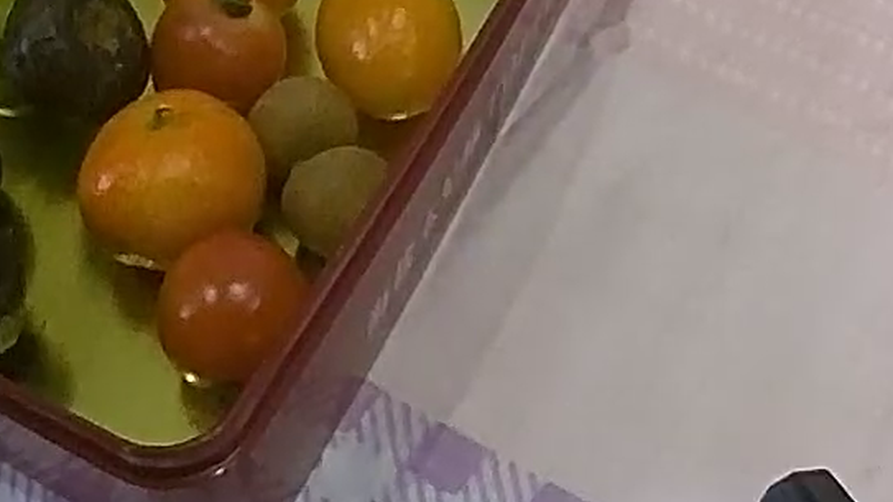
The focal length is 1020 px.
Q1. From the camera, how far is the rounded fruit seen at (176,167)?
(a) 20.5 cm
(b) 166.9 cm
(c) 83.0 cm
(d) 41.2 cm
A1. a

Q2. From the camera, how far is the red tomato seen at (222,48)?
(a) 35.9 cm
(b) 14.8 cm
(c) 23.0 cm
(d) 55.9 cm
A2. c

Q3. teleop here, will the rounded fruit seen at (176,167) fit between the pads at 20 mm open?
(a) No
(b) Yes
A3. a

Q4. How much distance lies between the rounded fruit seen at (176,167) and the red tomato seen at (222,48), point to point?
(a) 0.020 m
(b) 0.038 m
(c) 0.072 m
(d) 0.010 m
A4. b

